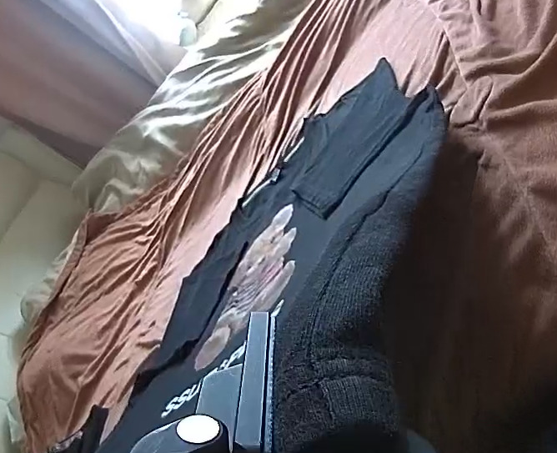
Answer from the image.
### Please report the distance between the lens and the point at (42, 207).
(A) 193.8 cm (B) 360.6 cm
(A) 193.8 cm

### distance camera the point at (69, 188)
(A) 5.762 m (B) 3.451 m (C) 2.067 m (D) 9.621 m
(C) 2.067 m

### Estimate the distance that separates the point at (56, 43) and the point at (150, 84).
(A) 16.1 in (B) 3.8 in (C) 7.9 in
(A) 16.1 in

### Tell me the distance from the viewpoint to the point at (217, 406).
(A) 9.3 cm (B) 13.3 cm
(A) 9.3 cm

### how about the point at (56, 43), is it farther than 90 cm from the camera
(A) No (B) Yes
(B) Yes

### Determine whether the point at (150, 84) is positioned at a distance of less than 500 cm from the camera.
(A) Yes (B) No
(A) Yes

